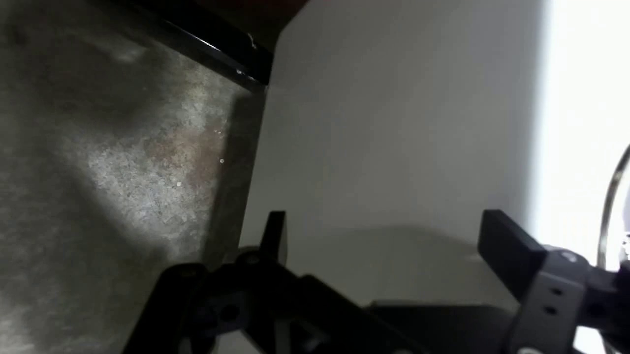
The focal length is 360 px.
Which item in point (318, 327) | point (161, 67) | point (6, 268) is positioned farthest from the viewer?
point (161, 67)

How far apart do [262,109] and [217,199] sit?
272 mm

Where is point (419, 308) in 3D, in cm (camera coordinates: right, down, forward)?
(2.7, 3.4, 9.5)

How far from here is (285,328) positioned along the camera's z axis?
0.097m

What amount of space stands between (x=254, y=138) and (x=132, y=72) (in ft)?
1.065

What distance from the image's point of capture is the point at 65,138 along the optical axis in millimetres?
787

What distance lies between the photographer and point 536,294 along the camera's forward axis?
9.1 centimetres

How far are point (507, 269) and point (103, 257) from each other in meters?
0.874

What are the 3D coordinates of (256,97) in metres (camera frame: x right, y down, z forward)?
(-0.165, -0.222, 0.976)

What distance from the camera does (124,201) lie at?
829 millimetres

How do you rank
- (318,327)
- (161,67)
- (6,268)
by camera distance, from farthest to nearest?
(161,67), (6,268), (318,327)

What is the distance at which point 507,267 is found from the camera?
0.137 meters

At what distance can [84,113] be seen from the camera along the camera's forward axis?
31.68 inches

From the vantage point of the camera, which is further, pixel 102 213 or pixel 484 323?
pixel 102 213

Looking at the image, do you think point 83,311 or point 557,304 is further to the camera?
point 83,311

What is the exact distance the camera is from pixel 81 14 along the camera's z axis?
81.3 centimetres

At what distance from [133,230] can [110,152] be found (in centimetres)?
18.5

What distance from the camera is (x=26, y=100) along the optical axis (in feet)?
2.497

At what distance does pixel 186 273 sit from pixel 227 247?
857 millimetres

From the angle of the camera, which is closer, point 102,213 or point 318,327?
point 318,327

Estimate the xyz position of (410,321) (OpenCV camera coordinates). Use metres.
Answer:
(0.023, 0.036, 0.090)

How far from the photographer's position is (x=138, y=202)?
841 millimetres

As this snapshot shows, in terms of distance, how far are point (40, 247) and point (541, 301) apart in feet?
3.041
